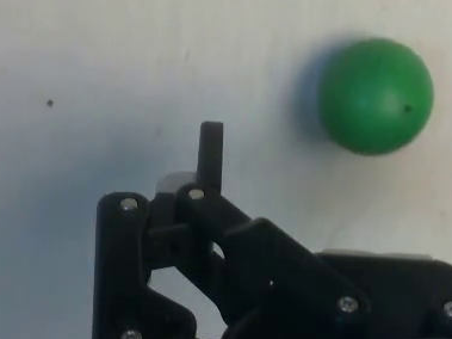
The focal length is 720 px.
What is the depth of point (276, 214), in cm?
32.3
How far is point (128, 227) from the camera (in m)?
0.166
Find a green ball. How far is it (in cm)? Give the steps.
Pixel: (377, 97)
Endpoints: (375, 38), (375, 154)
Apparent size = 154 − 38 = 116 px
True size ≈ 4.1 cm
Depth = focal length × true size / apparent size = 720 × 4.1 / 116 = 25.4 cm
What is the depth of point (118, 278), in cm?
15.5
